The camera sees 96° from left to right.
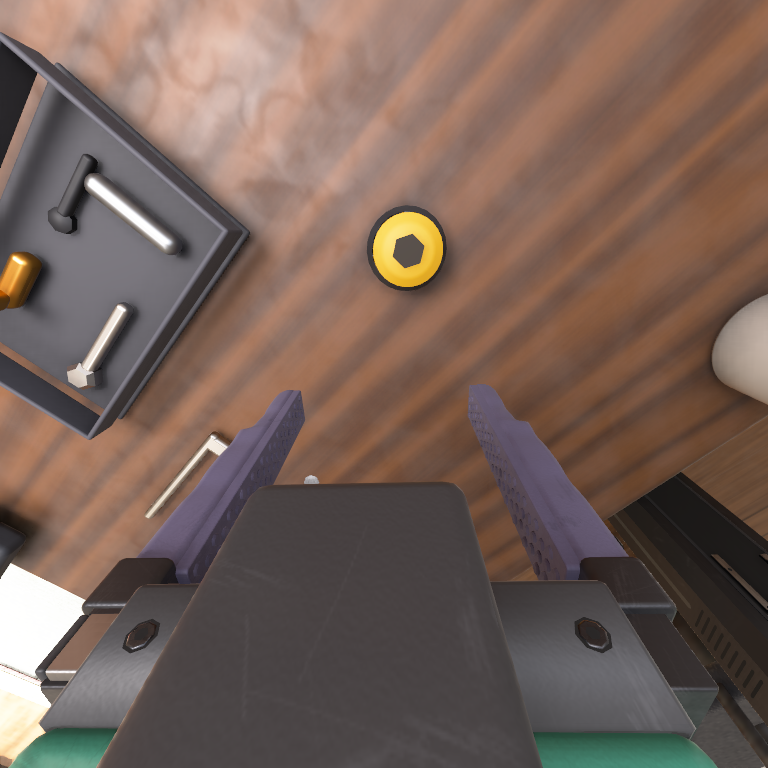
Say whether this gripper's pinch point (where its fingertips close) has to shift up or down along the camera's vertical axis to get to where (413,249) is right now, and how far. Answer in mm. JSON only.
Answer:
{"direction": "up", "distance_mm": 98}

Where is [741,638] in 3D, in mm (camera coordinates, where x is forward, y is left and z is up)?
(456, -478, -340)

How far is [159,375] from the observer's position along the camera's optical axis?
12.18 inches

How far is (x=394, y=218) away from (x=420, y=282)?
4.5 centimetres

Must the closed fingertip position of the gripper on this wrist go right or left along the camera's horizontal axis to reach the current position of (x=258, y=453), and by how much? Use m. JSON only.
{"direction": "left", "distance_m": 0.043}

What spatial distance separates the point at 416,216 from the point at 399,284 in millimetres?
45

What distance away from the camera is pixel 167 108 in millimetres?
232

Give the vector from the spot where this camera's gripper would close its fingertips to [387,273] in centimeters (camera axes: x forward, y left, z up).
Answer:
(6.9, -0.2, 8.6)

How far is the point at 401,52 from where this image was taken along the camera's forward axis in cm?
21.8

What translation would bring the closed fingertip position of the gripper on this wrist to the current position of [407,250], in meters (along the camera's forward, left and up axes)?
(0.058, -0.015, 0.098)

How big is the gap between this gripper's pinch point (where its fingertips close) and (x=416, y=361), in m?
0.137

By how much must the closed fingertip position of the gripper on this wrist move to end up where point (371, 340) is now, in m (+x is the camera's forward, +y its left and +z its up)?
(0.124, 0.011, 0.046)

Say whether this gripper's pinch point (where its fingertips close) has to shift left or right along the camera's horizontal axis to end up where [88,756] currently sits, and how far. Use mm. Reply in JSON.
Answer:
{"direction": "left", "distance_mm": 34}

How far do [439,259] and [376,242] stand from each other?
0.045m

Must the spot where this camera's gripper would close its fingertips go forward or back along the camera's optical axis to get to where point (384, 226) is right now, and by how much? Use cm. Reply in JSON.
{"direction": "forward", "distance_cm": 5.9}

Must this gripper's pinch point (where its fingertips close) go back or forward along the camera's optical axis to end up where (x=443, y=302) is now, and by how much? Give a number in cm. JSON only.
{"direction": "forward", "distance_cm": 11.0}

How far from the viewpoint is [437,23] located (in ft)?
0.697

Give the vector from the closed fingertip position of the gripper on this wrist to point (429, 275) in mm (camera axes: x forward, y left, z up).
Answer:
(70, -31, 85)

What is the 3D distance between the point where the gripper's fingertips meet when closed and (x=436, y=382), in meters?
0.146

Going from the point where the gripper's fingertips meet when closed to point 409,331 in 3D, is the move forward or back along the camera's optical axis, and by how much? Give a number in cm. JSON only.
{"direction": "forward", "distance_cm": 12.0}
